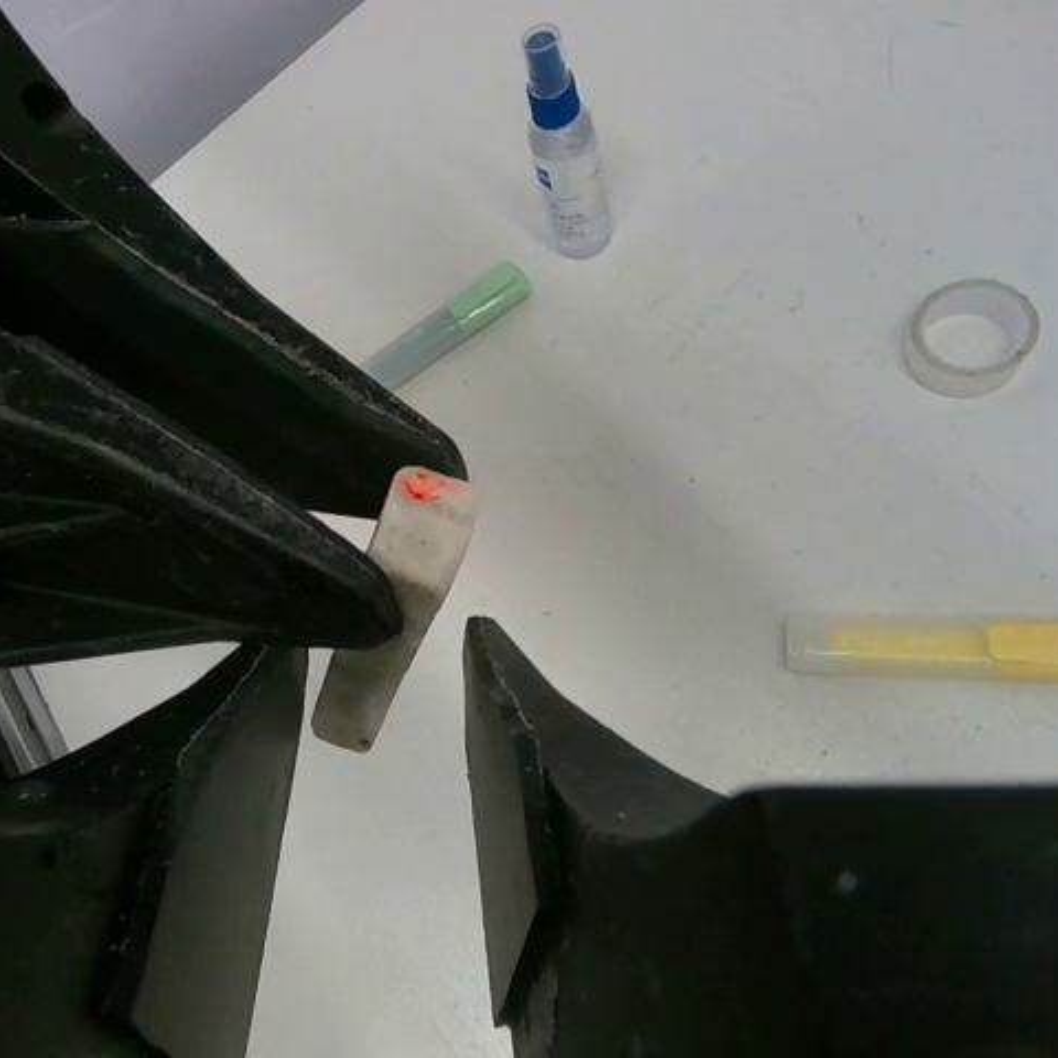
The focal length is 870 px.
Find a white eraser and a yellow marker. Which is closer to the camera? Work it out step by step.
White eraser: at (422, 538), depth ≈ 11.5 cm
Yellow marker: at (984, 649), depth ≈ 33.9 cm
Compare the depths: 11.5 < 33.9
Answer: white eraser
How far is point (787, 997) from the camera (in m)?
0.030
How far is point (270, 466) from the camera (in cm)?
13.9
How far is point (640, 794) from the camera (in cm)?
7.6
